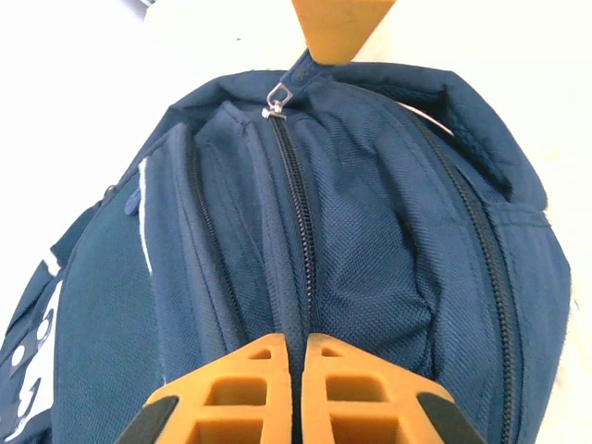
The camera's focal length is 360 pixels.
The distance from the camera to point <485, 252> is 0.106 metres.
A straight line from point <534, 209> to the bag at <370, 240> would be 0.060 metres long.
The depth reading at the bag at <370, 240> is 0.112 metres.
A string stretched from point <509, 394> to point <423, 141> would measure 0.082 metres.
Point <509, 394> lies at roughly 0.095 metres from the camera.
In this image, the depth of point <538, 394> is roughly 0.103 metres.
